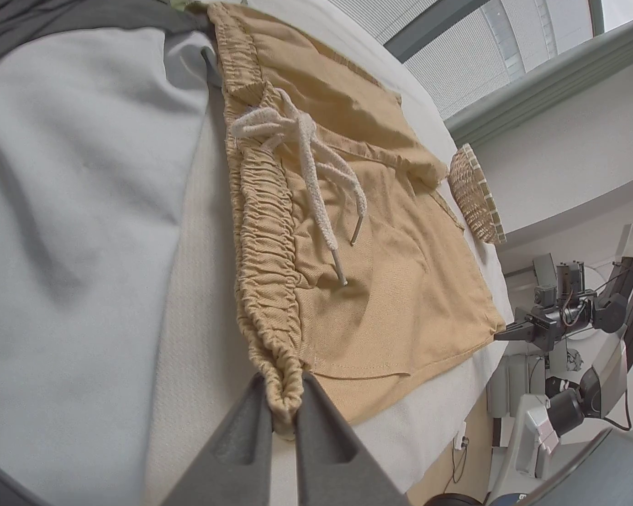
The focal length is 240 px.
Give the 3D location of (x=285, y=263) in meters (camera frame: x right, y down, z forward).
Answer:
(-0.015, 0.005, 0.113)

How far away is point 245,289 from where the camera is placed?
95 millimetres

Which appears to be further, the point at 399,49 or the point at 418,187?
the point at 399,49

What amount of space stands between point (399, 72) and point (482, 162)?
140.7 cm

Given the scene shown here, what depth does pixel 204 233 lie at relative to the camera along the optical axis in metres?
0.120

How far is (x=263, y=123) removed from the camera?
0.403 feet

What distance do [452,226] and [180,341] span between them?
45.3 cm

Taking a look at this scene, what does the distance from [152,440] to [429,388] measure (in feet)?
0.899

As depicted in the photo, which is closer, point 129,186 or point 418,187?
point 129,186

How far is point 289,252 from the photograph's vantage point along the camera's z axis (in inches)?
4.62

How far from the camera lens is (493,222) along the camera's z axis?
49.2 cm

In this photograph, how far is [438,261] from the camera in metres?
0.313

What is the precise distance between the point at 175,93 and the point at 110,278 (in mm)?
116

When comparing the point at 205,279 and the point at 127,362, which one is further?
the point at 205,279

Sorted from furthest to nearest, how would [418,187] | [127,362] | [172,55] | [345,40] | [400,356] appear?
[345,40] → [418,187] → [400,356] → [172,55] → [127,362]

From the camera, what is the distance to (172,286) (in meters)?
0.100

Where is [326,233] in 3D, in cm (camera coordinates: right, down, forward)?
(0.6, -1.1, 13.3)

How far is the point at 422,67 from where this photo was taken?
114.2 centimetres

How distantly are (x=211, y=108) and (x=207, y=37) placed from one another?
5.8 cm

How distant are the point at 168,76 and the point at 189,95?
19mm

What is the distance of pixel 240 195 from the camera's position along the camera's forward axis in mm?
117

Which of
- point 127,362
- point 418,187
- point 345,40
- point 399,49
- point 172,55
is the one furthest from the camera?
point 399,49

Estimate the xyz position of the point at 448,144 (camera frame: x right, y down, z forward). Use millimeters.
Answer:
(565, -445, 889)
